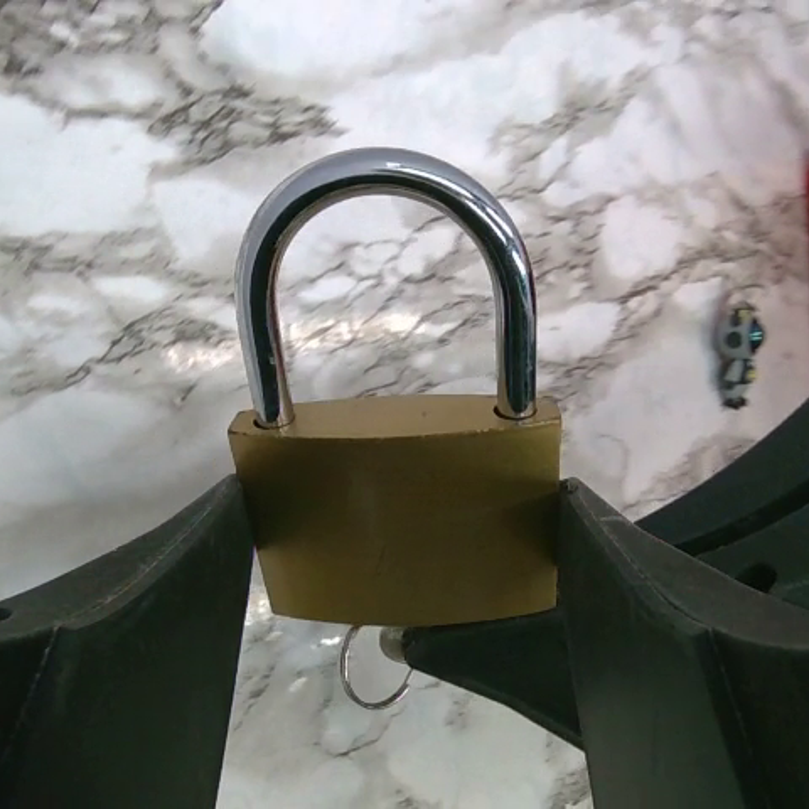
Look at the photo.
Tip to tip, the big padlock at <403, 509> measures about 9.8 centimeters.
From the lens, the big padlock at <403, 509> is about 13.3 centimeters away.
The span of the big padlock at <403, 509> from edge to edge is 5.5 centimeters.
